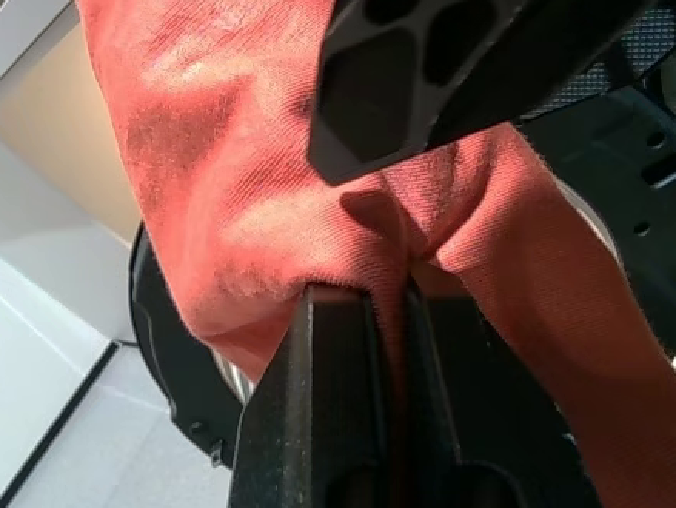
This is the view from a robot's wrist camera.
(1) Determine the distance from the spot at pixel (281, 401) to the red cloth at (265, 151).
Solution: 4.2 centimeters.
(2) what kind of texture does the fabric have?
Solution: it has fine diagonal ribbed lines, like a twill weave, with some soft folds and wrinkles.
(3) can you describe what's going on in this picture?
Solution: a black gripper is pinching a piece of reddish cloth, which bunches up between its jaws. behind it there's a dark rounded object with a shiny metallic rim, next to some pale surfaces. bright light falls across parts of the scene.
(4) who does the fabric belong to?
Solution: i can't tell who owns it from the photo.
